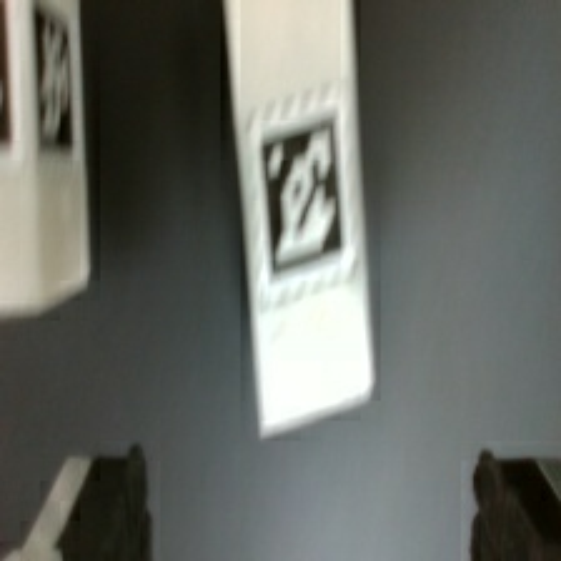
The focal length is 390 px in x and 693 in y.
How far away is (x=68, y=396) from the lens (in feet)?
0.426

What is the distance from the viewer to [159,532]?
13.5 centimetres

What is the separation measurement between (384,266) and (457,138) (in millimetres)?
34

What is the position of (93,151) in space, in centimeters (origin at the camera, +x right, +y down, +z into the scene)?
(-6.0, -2.2, 12.5)

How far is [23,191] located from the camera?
3.80 inches

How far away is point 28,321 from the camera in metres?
0.127

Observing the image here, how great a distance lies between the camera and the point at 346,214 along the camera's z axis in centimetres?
10.2

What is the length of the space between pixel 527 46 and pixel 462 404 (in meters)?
0.072

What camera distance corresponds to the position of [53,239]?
106 millimetres

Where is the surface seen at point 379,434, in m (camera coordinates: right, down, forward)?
(0.033, 0.031, 0.140)

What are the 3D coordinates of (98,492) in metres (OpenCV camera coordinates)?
(-0.034, 0.022, 0.073)

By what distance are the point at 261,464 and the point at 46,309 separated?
0.076 meters

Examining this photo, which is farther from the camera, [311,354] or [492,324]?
[492,324]

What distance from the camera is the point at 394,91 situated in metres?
0.132

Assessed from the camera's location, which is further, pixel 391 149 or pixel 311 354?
pixel 391 149

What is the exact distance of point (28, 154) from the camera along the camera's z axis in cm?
9.7

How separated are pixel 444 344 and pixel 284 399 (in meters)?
0.066

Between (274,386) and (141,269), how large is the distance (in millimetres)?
53

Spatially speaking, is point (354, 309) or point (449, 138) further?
point (449, 138)

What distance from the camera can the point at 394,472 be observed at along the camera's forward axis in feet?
0.462

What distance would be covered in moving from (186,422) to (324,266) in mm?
61
